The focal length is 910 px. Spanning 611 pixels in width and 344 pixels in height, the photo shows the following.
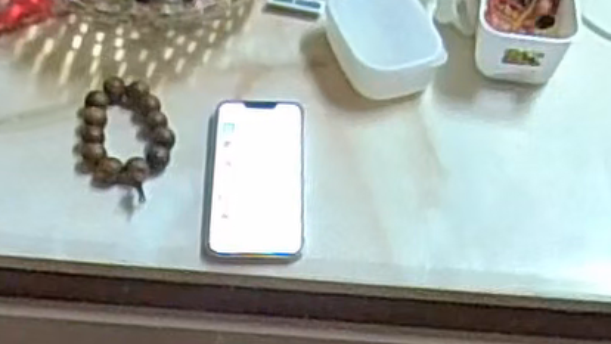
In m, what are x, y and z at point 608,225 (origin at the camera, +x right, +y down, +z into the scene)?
(0.230, 0.040, 0.680)

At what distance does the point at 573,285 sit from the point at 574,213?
63 millimetres

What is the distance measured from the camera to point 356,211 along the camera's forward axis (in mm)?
675

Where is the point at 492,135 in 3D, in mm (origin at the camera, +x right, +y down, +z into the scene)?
(152, -30, 732)

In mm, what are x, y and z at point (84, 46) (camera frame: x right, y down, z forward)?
(-186, -106, 772)

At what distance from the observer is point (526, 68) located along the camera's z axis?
0.74 meters

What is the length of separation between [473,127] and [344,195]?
13.1 cm

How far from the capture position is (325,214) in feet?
2.20

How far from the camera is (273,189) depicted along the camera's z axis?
0.68 meters

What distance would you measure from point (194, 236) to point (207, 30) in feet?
0.69

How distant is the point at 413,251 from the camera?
2.159ft

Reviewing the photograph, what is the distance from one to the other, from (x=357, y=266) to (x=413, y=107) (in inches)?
6.52

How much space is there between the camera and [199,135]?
2.309 feet

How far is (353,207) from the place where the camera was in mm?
678

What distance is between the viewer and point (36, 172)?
2.271 feet

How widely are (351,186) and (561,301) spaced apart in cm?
17.6

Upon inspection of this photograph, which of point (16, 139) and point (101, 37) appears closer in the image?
point (16, 139)

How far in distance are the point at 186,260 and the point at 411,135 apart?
208 millimetres

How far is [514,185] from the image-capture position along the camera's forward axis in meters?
0.70

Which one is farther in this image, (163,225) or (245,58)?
(245,58)
